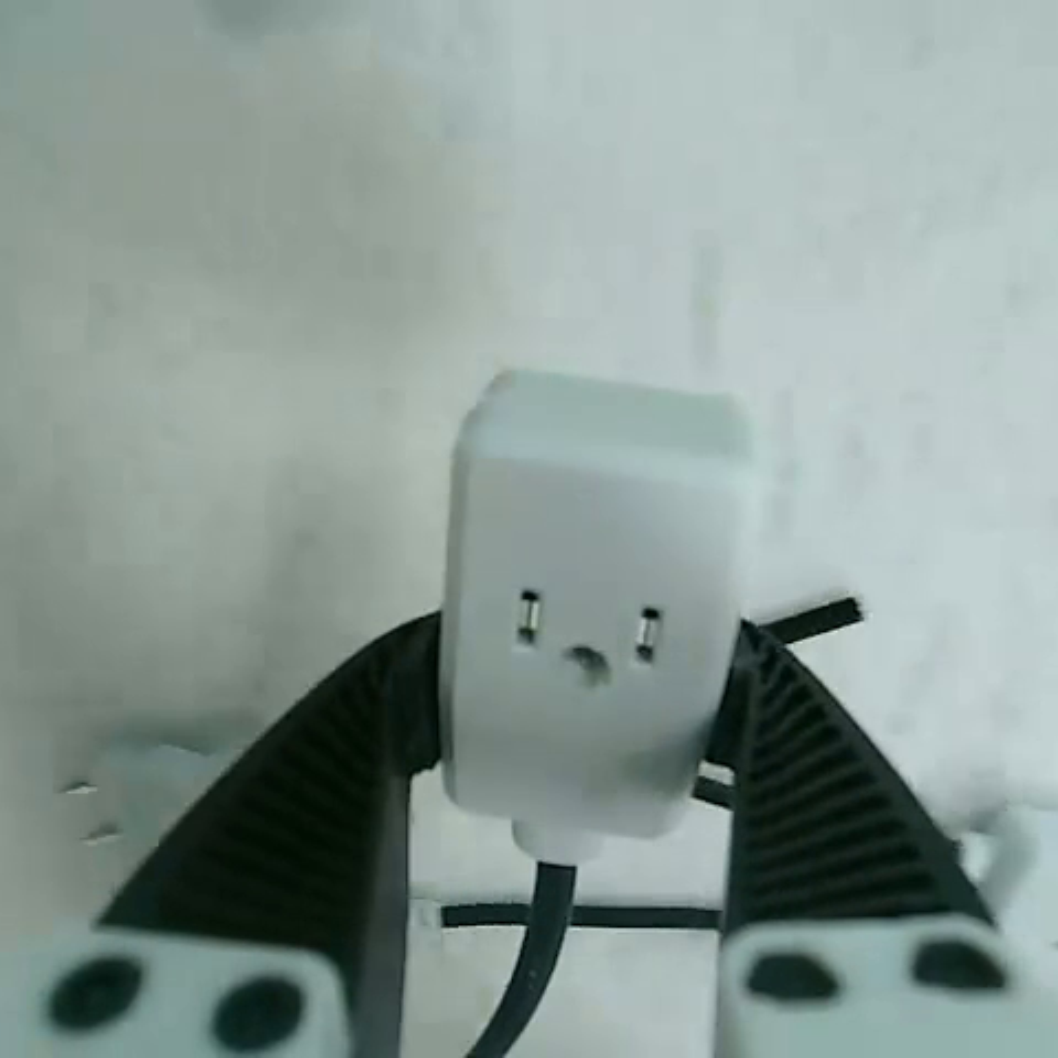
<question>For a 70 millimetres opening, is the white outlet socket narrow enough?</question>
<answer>Yes.</answer>
